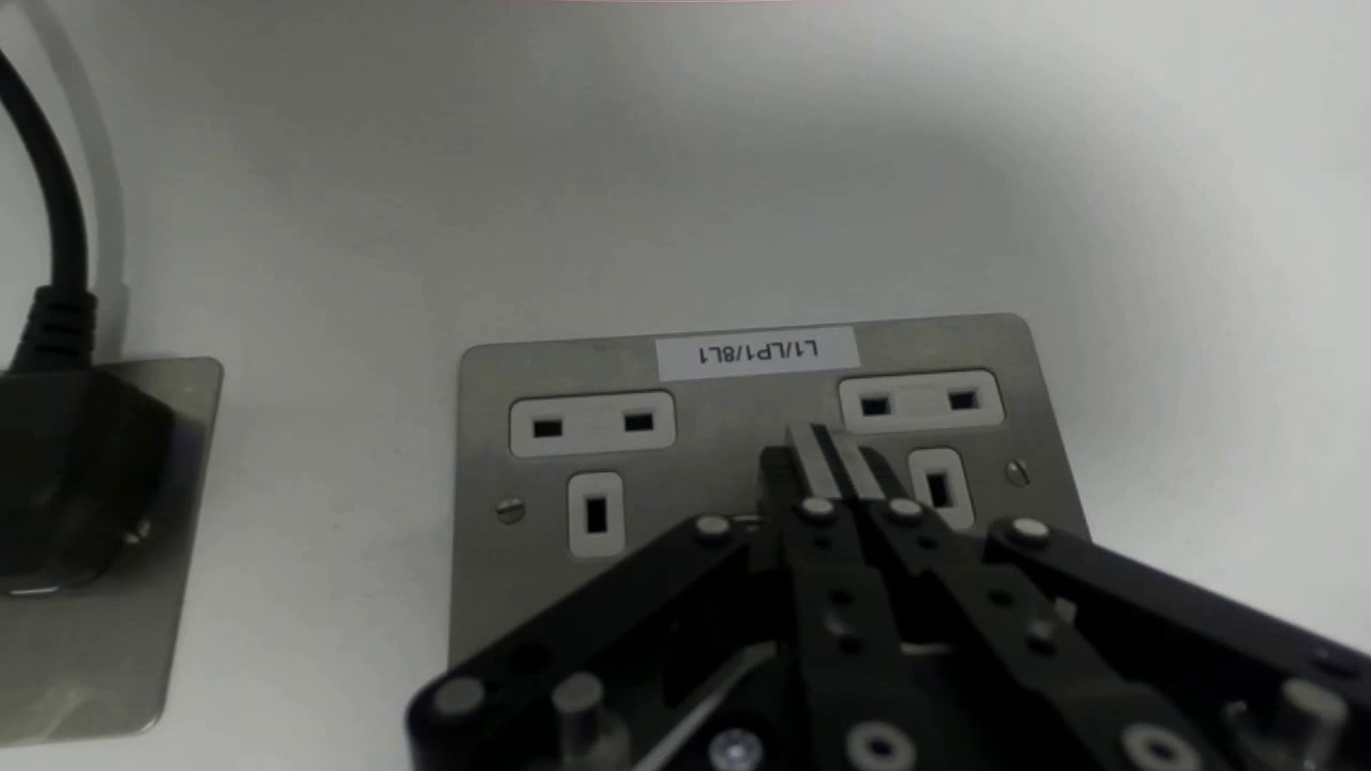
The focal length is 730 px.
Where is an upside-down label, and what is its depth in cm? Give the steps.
Location: (758, 353)
Edge pixels: (658, 360), (857, 345)
Apparent size = √((857 - 658)² + (360 - 345)²) = 200 px
True size ≈ 5.1 cm
Distance = focal length × true size / apparent size = 730 × 5.1 / 200 = 18.6 cm
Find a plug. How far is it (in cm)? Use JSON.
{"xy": [75, 472], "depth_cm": 15.2}
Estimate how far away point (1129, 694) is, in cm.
7.8
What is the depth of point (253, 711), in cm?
15.5
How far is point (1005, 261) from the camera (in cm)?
19.9
